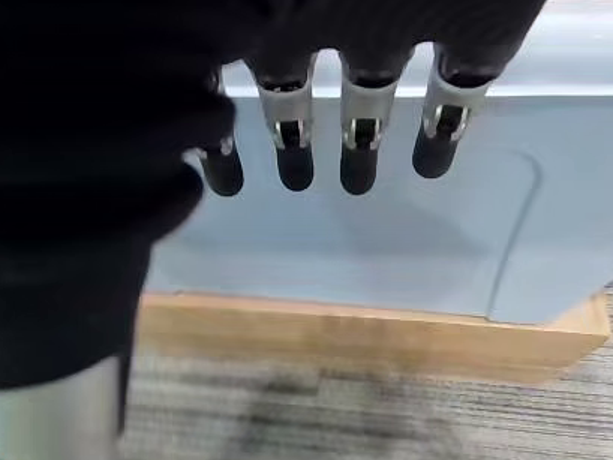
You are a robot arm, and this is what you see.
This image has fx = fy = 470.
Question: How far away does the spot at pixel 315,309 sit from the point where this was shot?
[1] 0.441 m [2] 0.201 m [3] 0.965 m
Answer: 1

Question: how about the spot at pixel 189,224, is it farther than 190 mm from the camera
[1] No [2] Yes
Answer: 2

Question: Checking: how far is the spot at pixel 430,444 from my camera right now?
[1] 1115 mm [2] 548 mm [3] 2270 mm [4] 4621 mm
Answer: 2

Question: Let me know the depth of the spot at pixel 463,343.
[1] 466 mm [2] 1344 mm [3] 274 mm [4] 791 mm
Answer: 1

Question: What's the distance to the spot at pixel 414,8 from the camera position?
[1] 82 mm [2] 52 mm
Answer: 1

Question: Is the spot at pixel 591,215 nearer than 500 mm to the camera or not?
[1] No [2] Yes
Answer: 2

